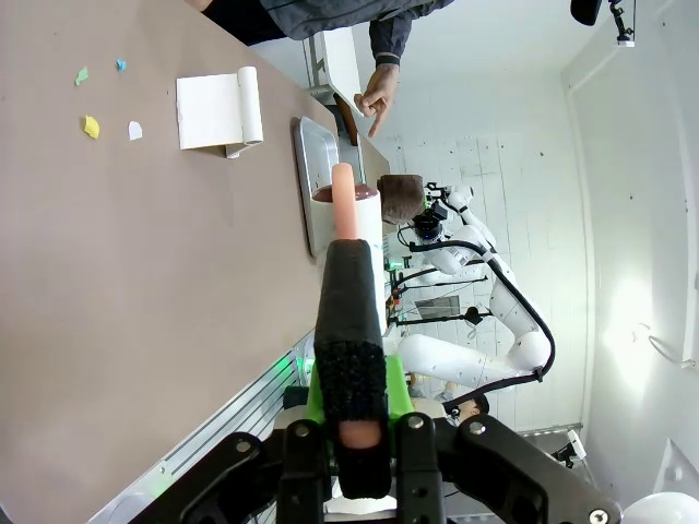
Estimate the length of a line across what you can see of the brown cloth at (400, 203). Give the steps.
Physical span ≈ 12.7 cm
Endpoints: (400, 175), (400, 223)
Span in the image = 223 - 175 = 48 px
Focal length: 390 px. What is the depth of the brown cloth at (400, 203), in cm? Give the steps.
Distance from the camera = focal length * physical span / span in the image = 390 * 12.7 / 48 = 103.2 cm
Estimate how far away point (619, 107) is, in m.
2.36
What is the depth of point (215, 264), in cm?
53.3
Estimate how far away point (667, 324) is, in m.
2.15
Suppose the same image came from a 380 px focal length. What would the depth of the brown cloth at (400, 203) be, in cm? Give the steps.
Distance from the camera = focal length * physical span / span in the image = 380 * 12.7 / 48 = 100.5 cm
